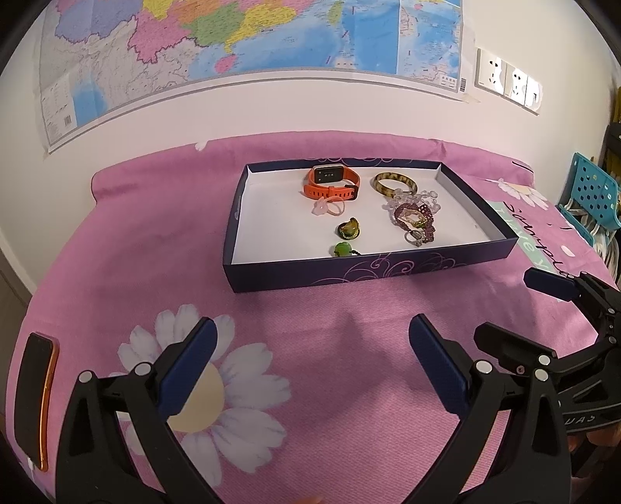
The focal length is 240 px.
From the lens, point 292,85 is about 31.2 cm away.
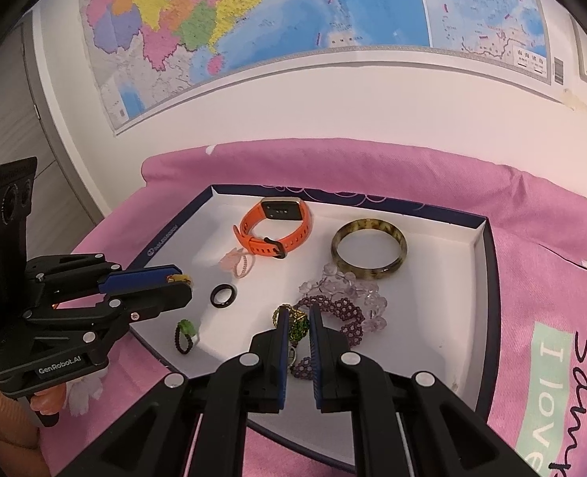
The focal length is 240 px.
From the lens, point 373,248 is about 19.1 cm away.
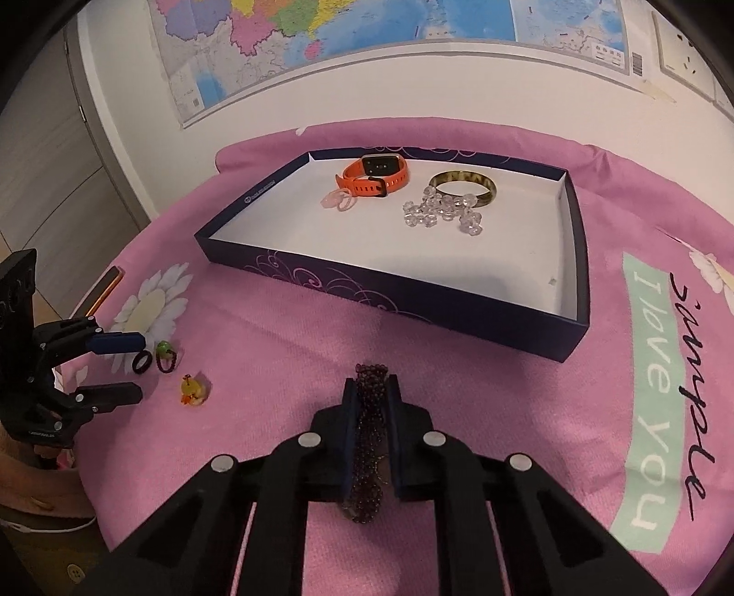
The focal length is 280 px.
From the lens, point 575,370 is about 11.2 cm away.
